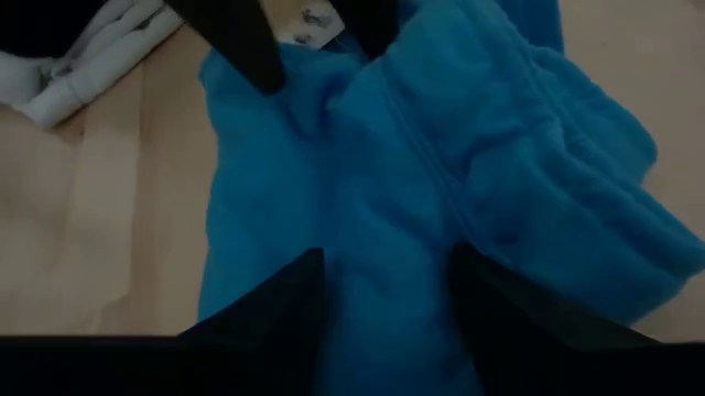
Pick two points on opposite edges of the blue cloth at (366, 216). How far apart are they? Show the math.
Actual size ~ 13.9 cm
Endpoints: (208, 256), (653, 144)
Size in the image = sqrt((653 - 208)**2 + (256 - 144)**2) = 459 px
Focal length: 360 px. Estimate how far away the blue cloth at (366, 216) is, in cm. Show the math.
Distance from the camera = focal length * actual size / size in the image = 360 * 13.9 / 459 = 10.9 cm
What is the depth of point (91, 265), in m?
0.168
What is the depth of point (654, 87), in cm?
11.4
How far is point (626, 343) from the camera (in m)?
0.054
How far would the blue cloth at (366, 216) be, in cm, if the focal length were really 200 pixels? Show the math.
Distance from the camera = focal length * actual size / size in the image = 200 * 13.9 / 459 = 6.1 cm
